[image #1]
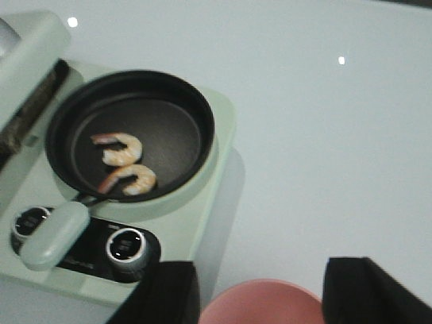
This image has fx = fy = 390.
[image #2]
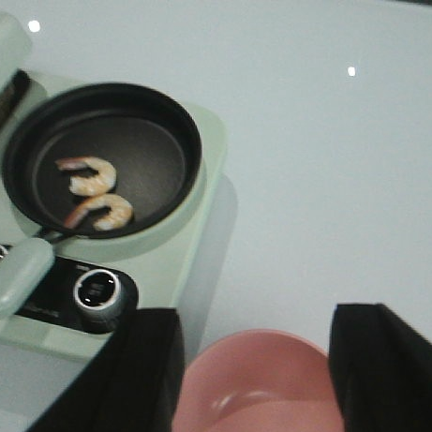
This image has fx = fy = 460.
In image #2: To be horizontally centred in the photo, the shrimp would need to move right.
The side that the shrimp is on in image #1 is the left.
